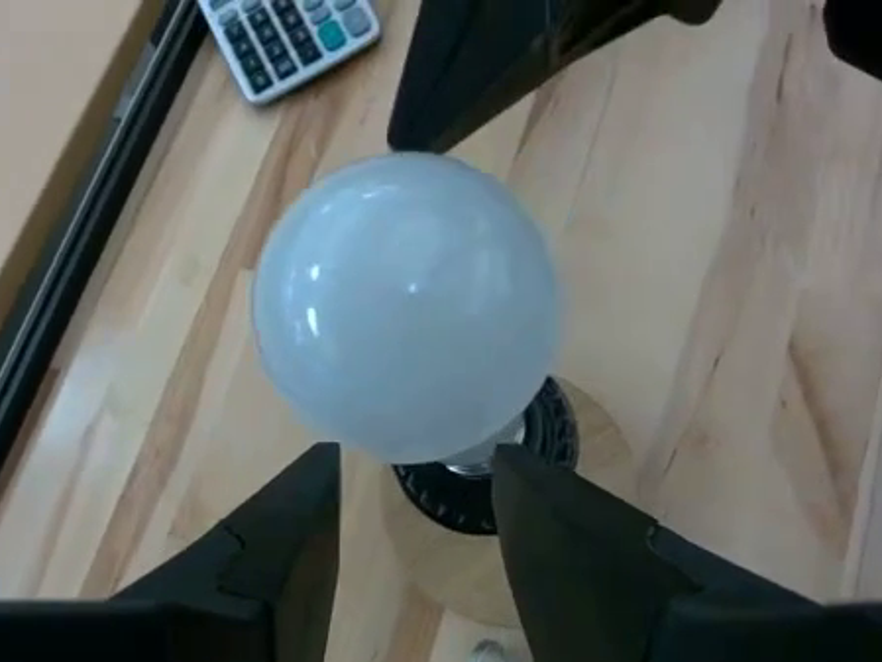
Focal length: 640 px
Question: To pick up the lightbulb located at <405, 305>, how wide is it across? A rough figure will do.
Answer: It's about 5 cm across.

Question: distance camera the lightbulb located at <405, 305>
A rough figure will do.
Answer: Somewhere near 10 cm.

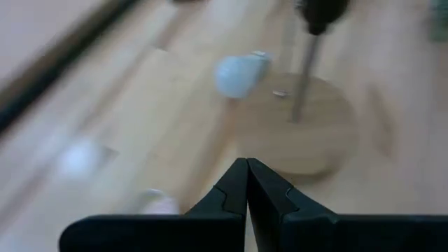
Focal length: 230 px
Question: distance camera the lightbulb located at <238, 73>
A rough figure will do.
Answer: Somewhere near 29 cm.

